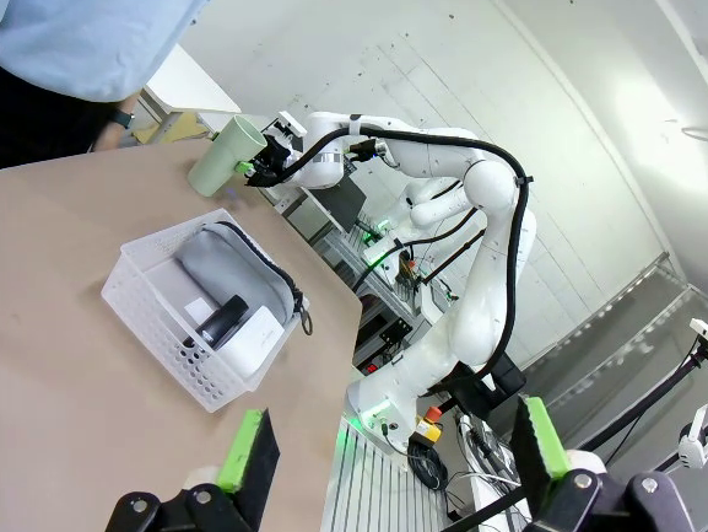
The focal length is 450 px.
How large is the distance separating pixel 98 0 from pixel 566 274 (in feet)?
11.56

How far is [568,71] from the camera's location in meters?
2.76

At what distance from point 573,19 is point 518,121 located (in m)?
0.89

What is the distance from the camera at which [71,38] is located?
45.6 centimetres

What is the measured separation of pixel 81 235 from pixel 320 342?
482mm

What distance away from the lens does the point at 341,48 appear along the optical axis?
9.593ft

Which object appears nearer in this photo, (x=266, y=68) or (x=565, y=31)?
(x=565, y=31)

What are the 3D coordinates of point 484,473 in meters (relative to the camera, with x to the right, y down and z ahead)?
(0.347, 0.554, 1.067)

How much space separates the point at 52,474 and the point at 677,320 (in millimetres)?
3592

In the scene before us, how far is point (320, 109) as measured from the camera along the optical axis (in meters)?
3.07

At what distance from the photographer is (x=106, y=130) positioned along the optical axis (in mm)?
698

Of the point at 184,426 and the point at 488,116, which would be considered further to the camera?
the point at 488,116

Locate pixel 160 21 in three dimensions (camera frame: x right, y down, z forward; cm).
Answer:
(-29.0, -36.6, 55.1)

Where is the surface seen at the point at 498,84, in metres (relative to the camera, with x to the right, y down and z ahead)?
(1.033, -1.310, 2.901)

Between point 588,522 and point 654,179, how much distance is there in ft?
11.19

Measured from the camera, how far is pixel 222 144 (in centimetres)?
83.1

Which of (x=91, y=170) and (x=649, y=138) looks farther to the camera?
(x=649, y=138)

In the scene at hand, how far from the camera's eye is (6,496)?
22.5cm

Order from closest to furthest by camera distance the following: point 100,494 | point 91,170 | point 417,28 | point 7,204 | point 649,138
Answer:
1. point 100,494
2. point 7,204
3. point 91,170
4. point 649,138
5. point 417,28

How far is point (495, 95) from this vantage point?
9.616 ft

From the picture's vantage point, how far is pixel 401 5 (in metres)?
2.79

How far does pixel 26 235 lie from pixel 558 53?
3275 mm

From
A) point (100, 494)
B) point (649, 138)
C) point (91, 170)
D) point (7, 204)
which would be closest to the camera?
point (100, 494)
